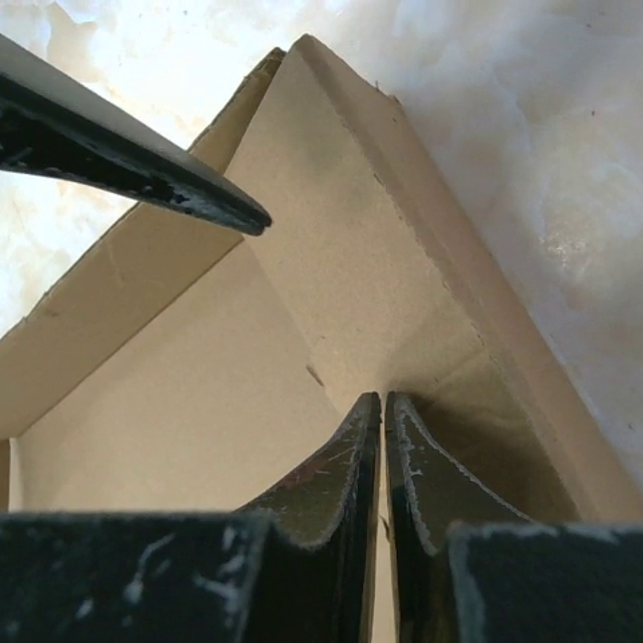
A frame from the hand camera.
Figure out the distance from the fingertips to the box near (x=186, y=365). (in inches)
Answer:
Around 4.8 inches
